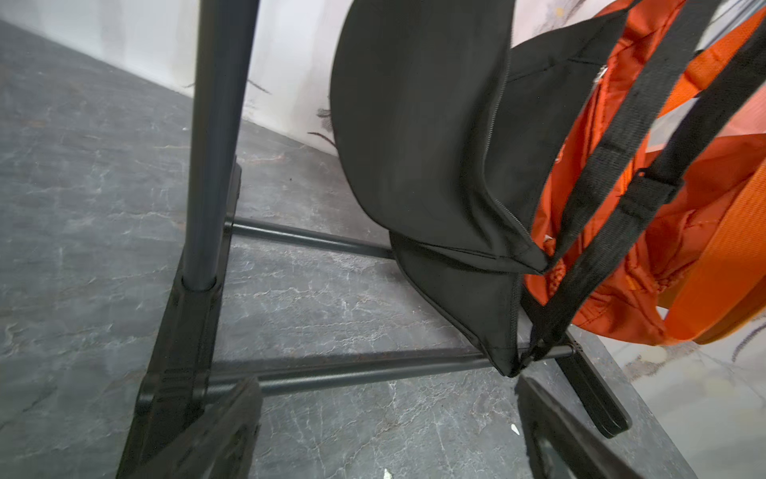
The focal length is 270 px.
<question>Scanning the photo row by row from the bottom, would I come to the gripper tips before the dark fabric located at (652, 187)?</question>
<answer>yes</answer>
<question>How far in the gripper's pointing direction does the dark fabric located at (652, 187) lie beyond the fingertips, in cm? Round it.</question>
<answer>16 centimetres</answer>
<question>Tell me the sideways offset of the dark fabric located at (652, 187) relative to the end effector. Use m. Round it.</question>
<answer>right 0.23 metres</answer>
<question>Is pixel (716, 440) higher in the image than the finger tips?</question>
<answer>no</answer>
